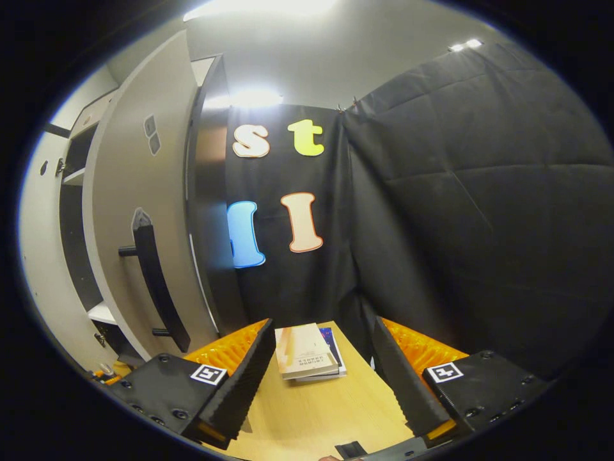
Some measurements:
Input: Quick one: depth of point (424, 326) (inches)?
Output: 24.5in from the camera.
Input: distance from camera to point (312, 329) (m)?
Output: Point (312, 329) sits about 0.674m away.
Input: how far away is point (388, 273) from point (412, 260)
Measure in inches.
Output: Just about 5.4in.
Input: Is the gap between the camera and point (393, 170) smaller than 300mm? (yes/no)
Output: No
